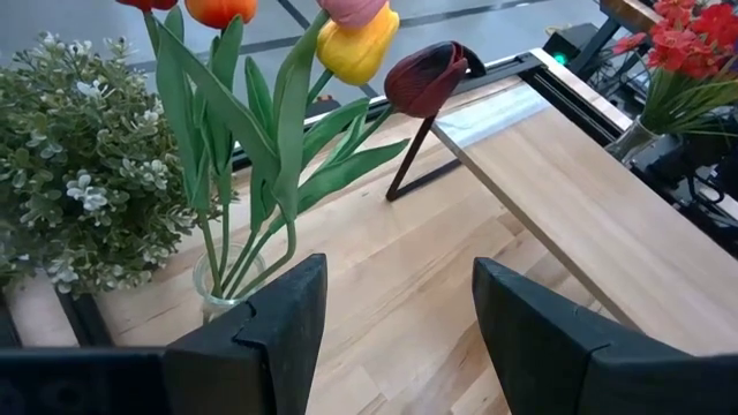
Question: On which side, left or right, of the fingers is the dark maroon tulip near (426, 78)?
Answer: Right

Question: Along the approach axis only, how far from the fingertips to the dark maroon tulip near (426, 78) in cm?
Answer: 10.6 cm

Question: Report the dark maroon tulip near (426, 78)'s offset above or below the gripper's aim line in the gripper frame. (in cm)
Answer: Up 5.4 cm

